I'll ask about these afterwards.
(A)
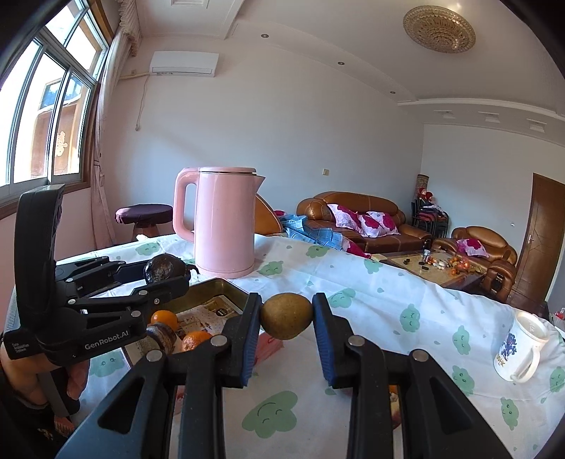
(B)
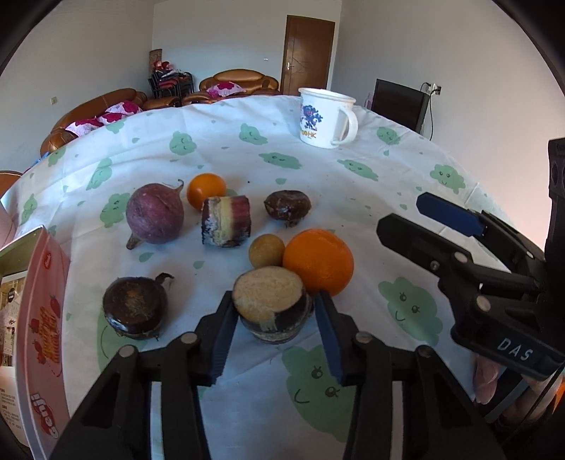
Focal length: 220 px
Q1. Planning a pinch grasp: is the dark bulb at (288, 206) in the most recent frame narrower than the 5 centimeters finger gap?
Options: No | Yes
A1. Yes

